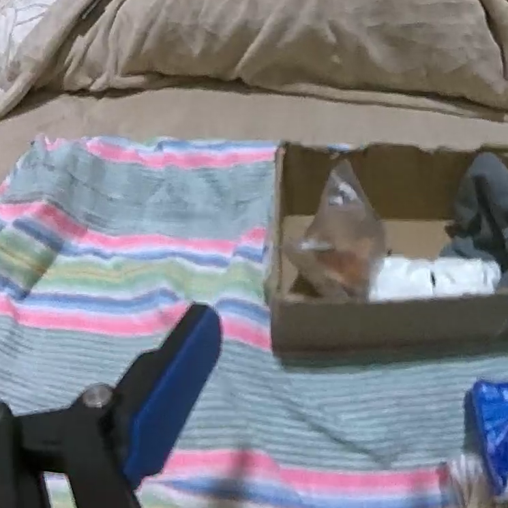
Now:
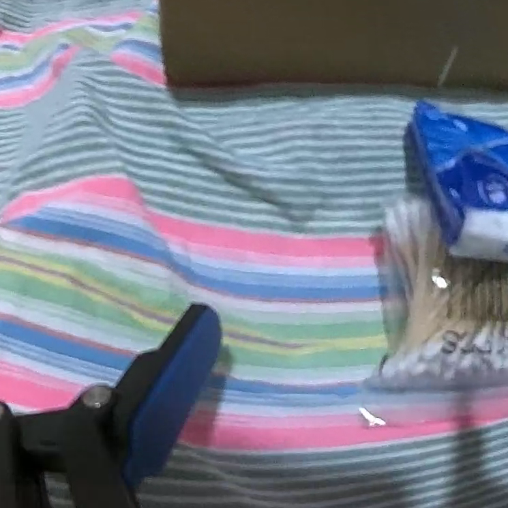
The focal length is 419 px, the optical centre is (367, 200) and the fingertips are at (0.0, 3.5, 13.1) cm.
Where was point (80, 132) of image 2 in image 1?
[213, 405]
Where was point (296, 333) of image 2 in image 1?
out of view
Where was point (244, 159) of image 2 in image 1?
[347, 427]
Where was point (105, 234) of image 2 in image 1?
[255, 495]
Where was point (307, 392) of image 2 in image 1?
out of view
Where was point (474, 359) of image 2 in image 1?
out of view
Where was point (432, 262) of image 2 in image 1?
[481, 499]
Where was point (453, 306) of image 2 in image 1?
out of view
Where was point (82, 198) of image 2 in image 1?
[227, 461]
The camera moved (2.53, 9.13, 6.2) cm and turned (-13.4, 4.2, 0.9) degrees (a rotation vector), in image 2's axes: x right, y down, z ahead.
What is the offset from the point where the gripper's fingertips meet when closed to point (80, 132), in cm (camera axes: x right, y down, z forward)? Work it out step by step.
Match in image 1: (213, 405)
Lens distortion: too large to triangulate
Depth by eye ≈ 13.6 cm
Right of the camera ≈ -11.4 cm
Down from the camera ≈ -2.7 cm
Offset = (right, down, depth) - fingertips = (-11.4, -2.7, 13.6) - (0.0, 3.5, 13.1) = (-11.4, -6.2, 0.5) cm
If I closed now, would that point be between the fingertips? no
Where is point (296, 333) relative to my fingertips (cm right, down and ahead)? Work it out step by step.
Match in image 1: out of view, so can't triangulate
Depth by eye ≈ 15.4 cm
Right of the camera ≈ -2.7 cm
Down from the camera ≈ 5.1 cm
Offset = (right, down, depth) - fingertips = (-2.7, 5.1, 15.4) - (0.0, 3.5, 13.1) = (-2.7, 1.6, 2.3) cm
If I closed now, would that point be between the fingertips? no
